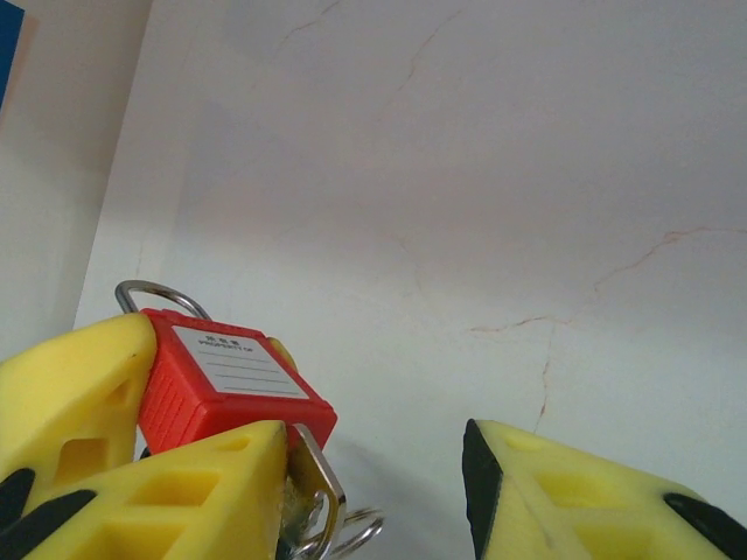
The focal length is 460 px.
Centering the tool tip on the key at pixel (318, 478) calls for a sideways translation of 12 mm left.
